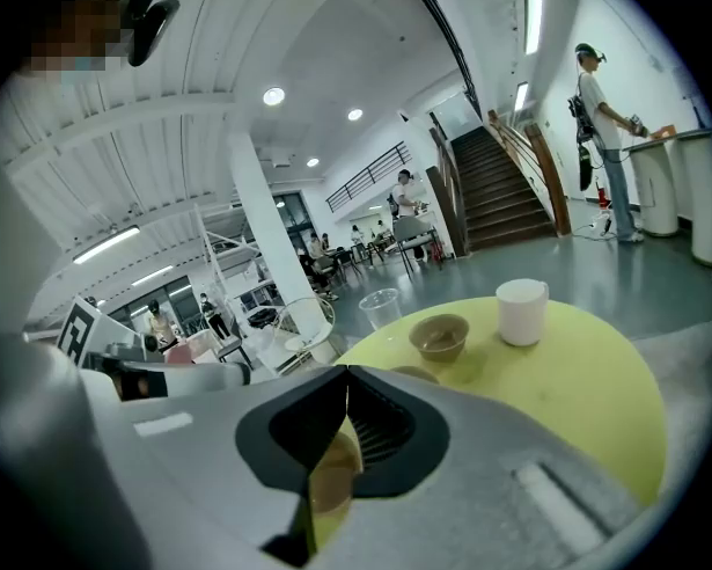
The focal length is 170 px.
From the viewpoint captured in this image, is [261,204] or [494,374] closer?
[494,374]

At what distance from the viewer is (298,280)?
1695 mm

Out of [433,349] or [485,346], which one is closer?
[485,346]

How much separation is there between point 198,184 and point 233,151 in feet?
4.252

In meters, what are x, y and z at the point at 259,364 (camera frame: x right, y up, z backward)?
(-1.396, -1.174, -2.249)

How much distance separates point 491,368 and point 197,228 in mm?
4931

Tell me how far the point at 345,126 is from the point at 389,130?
5.436 feet

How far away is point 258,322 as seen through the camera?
5.263 ft

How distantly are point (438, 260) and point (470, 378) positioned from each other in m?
2.513

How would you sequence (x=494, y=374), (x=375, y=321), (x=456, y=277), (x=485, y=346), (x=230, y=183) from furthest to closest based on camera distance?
(x=230, y=183) → (x=456, y=277) → (x=375, y=321) → (x=485, y=346) → (x=494, y=374)

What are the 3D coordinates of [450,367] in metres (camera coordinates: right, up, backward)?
(0.171, -0.149, -0.280)

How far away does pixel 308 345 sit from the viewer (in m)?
1.242

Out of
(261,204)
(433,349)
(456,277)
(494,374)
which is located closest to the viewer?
(494,374)

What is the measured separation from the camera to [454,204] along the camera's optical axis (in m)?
2.317

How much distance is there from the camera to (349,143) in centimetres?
599.7

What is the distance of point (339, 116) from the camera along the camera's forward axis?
180.36 inches

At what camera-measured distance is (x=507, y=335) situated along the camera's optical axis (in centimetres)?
24.8

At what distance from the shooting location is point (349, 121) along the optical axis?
4.931 m

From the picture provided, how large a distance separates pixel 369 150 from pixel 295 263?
6.604m

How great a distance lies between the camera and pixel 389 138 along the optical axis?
5.271 m

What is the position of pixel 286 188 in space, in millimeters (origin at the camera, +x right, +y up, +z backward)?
(-2904, 4062, -6463)

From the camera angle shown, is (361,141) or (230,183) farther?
(361,141)

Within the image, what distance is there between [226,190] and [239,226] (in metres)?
0.791
